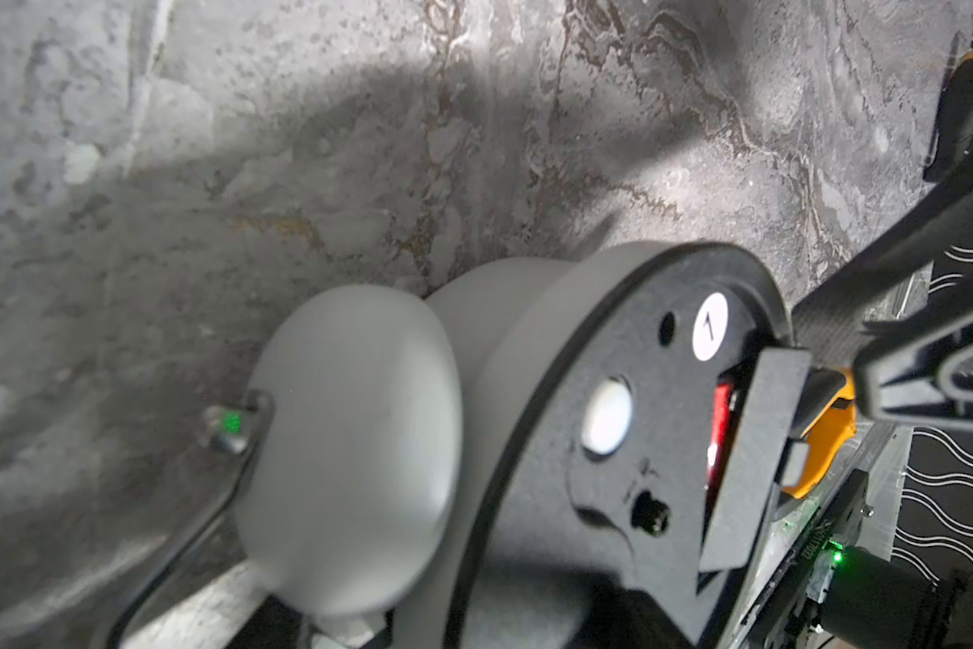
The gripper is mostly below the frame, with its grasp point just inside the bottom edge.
in my own camera frame should I move up or down so I'm pointing straight at the bell seen at (350, 448) -> In image space, the end effector points at the bell seen at (350, 448) after moving up.
For alignment with the bell seen at (350, 448), what lateral step should the arm take? -> Taken left-right from the claw, the bell seen at (350, 448) is located 14 mm left.
